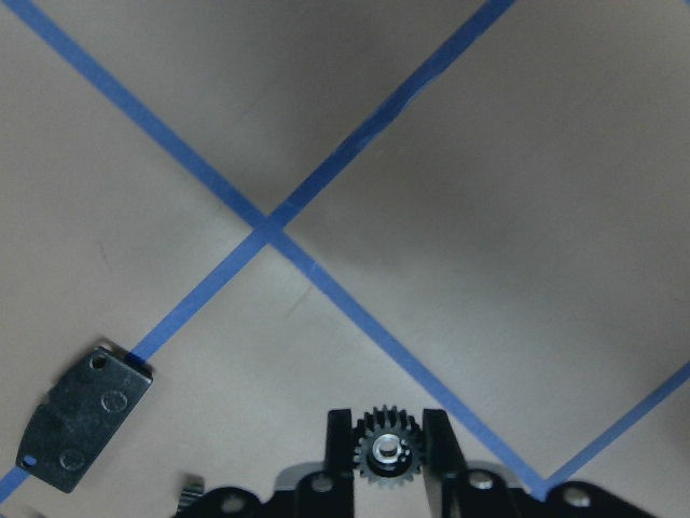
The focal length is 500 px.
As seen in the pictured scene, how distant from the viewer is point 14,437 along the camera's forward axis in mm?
259

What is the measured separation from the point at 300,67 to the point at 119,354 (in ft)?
0.56

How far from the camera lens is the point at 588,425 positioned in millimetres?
297

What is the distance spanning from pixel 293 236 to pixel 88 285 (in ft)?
0.34

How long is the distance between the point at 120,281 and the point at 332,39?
0.16 meters

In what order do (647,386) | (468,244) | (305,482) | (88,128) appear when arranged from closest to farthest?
(305,482) < (88,128) < (468,244) < (647,386)

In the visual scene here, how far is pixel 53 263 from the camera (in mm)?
246

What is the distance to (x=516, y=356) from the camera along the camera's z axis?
283 mm

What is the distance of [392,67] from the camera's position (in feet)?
0.80

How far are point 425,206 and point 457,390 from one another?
0.11 meters

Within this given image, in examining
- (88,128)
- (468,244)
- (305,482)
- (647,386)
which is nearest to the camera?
(305,482)

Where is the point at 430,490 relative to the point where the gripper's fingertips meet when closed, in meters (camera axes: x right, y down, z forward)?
(0.011, 0.007, -0.019)

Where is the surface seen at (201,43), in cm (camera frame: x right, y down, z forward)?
(-6.9, -10.0, 23.3)

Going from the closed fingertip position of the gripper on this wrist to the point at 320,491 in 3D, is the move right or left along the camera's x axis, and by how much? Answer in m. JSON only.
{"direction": "left", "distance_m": 0.018}

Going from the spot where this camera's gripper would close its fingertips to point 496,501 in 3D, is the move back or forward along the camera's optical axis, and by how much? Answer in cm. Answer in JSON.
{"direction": "back", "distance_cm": 5.4}

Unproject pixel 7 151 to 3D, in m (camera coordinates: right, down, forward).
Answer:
(-0.161, -0.050, 0.233)

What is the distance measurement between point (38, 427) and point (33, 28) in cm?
19.3

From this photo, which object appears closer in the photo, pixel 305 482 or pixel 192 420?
pixel 305 482

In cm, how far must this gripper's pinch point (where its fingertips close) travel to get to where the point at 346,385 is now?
11.7

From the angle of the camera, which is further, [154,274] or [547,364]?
[547,364]

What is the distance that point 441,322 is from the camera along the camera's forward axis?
0.899 feet

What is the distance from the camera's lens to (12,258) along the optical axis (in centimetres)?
24.3

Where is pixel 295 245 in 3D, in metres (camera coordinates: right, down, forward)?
(-0.028, -0.006, 0.257)

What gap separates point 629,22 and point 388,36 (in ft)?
0.41

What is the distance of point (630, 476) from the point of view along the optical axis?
306 millimetres

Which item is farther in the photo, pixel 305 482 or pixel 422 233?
pixel 422 233

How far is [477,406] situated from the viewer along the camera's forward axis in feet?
0.94
